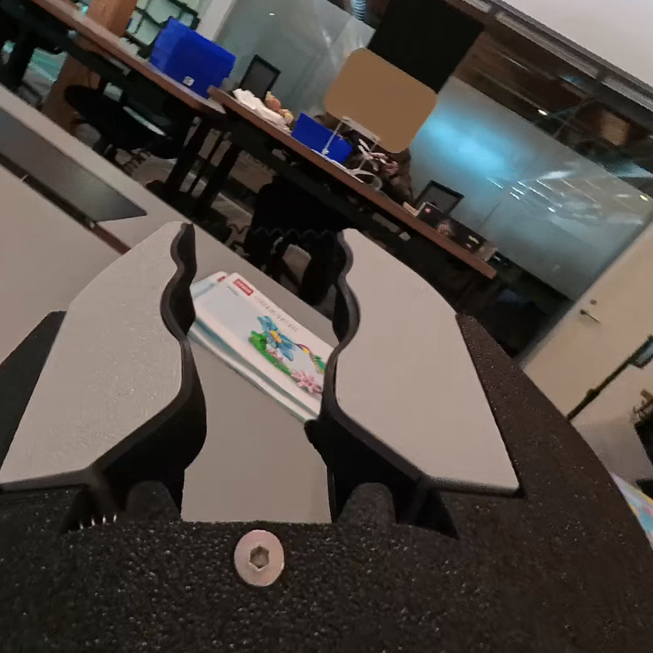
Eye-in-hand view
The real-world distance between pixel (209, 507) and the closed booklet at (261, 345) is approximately 15.1 centimetres.
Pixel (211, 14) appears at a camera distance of 319.0 centimetres.
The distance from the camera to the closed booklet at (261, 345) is 33.7 centimetres.
